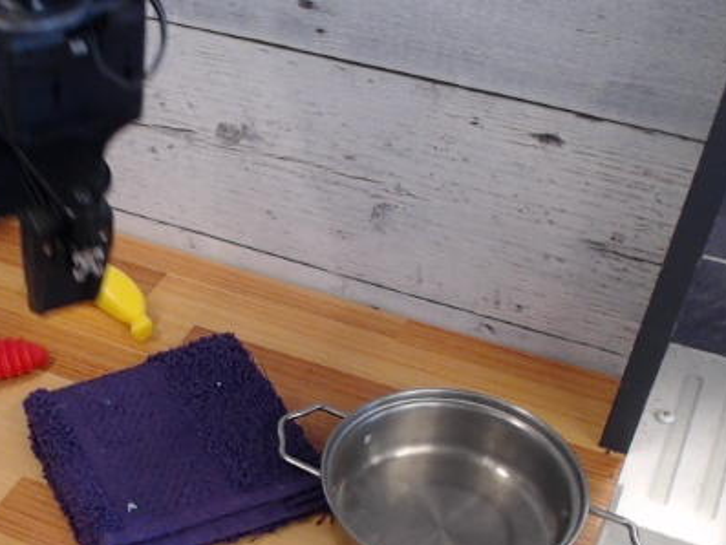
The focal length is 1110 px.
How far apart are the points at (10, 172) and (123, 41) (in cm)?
9.0
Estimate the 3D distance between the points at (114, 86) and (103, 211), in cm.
4.1
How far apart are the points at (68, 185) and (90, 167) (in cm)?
1.2
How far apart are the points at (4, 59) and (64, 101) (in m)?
0.024
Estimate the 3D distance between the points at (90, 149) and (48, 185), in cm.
2.3
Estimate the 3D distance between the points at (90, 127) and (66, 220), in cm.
3.5
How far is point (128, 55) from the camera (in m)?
0.365
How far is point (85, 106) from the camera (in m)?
0.372
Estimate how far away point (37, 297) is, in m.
0.405
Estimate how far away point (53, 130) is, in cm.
37.4
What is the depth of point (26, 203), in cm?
44.6
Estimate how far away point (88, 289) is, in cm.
41.5
